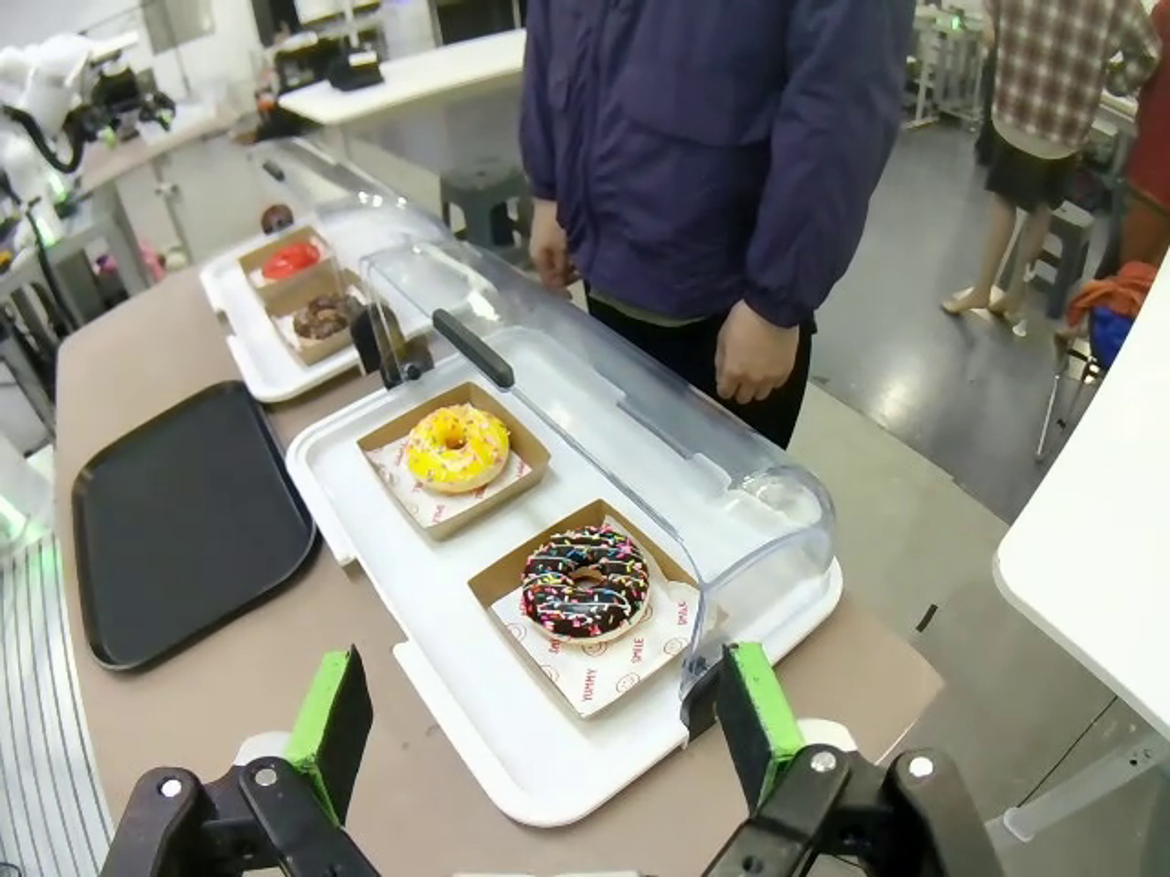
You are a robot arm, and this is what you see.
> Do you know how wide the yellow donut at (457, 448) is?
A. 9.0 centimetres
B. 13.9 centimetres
A
